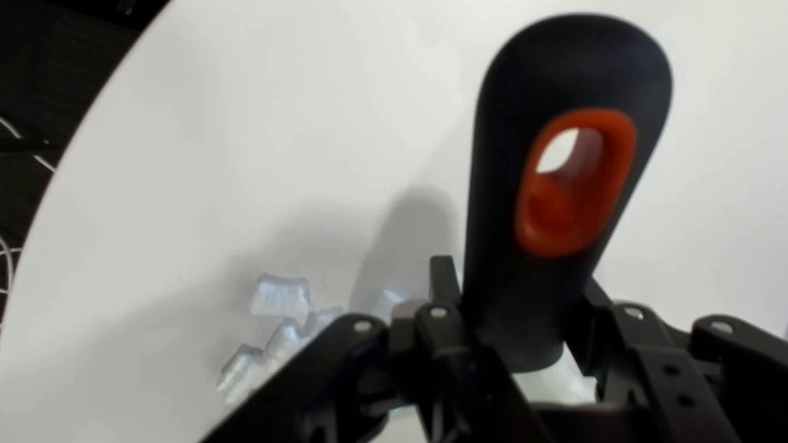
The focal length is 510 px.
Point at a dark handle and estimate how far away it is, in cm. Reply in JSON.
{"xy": [578, 74], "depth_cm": 8.1}
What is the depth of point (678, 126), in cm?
27.5
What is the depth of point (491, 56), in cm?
26.7
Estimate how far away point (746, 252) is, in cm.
29.1
